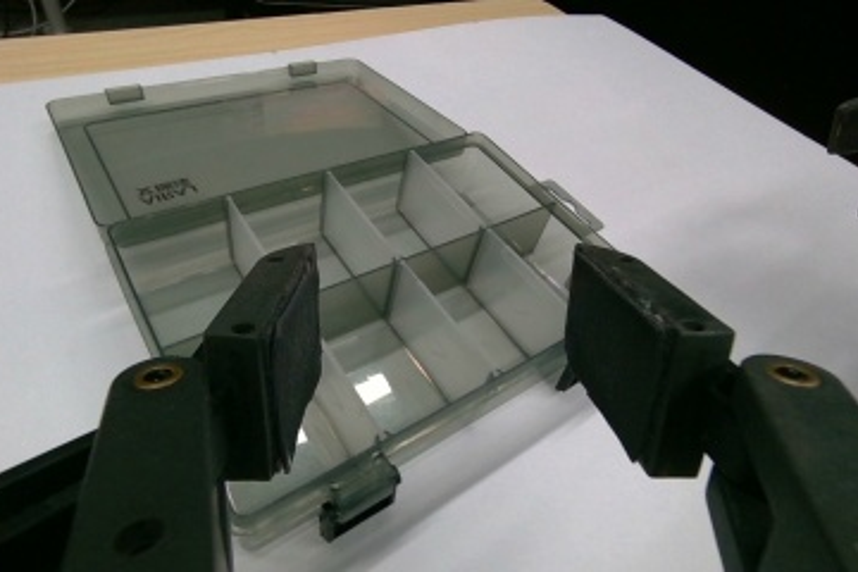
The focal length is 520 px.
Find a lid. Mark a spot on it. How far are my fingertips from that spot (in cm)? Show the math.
Where the fingertips would meet: pixel (435, 263), depth: about 10.8 cm
Lid: pixel (172, 144), depth: about 29.8 cm
Forward = object depth - fingertip depth = 29.8 - 10.8 = 19.0 cm
Right of the fingertips: about -14.3 cm
Down from the fingertips: about -7.7 cm
Total distance = sqrt(forward^2 + right^2 + down^2) = sqrt(19.0^2 + (-14.3)^2 + (-7.7)^2) = 25.0 cm
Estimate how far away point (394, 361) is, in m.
0.23
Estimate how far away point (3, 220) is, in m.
0.24
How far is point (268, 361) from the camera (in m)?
0.07
